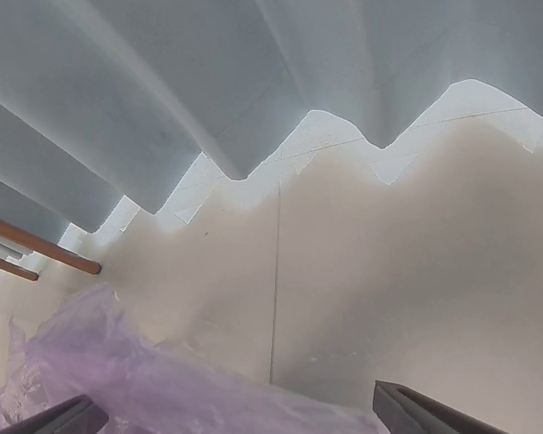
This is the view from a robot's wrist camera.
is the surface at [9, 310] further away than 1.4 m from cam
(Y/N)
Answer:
N
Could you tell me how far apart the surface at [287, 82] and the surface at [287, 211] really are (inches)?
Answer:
7 in
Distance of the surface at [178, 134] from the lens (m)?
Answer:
0.45 m
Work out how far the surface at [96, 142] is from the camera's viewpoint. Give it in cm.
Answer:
36 cm
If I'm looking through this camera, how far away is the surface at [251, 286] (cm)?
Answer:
36 cm
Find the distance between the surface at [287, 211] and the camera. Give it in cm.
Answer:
40 cm
